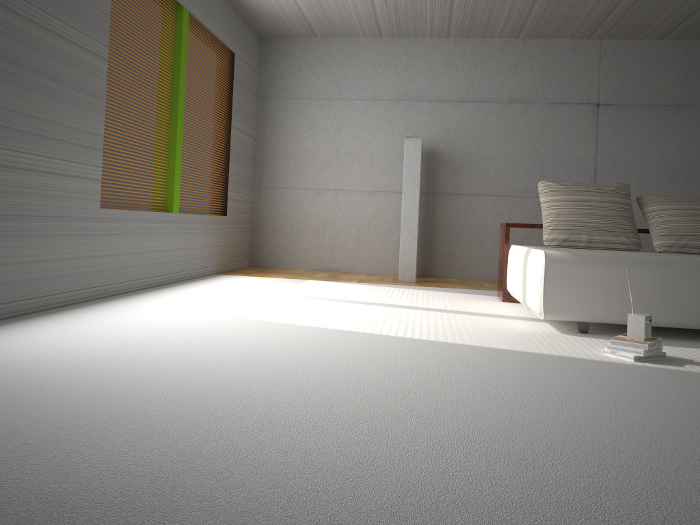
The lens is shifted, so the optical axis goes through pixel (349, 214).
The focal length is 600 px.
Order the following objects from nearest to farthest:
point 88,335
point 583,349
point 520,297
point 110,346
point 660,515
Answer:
point 660,515
point 110,346
point 88,335
point 583,349
point 520,297

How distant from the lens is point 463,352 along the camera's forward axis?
312 centimetres

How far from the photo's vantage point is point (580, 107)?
303 inches

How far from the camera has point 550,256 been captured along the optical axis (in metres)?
3.87

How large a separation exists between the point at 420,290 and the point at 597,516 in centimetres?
473

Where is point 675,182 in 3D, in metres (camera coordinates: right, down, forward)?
(4.07, -0.40, 7.54)

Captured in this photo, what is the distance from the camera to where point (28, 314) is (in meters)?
3.63

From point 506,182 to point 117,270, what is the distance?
16.4 feet

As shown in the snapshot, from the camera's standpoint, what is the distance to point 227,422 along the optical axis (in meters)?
1.88

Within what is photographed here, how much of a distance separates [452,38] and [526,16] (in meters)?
1.17

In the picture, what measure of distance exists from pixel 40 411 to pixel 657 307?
344 cm

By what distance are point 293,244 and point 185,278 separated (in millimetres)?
2322

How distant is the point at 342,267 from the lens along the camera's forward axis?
8.05 meters

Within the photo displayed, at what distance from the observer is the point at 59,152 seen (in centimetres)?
387

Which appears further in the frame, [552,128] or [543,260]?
[552,128]

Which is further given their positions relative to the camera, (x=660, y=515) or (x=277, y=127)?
(x=277, y=127)

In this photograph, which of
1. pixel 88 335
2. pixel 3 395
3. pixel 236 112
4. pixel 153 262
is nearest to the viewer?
pixel 3 395

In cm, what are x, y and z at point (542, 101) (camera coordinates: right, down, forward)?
(247, -145, 777)

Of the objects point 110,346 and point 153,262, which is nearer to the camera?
point 110,346

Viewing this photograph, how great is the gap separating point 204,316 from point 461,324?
5.55ft

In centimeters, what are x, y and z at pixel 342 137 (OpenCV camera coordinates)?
(-10, -103, 809)

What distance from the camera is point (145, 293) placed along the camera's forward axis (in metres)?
4.87

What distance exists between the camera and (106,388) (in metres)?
2.18
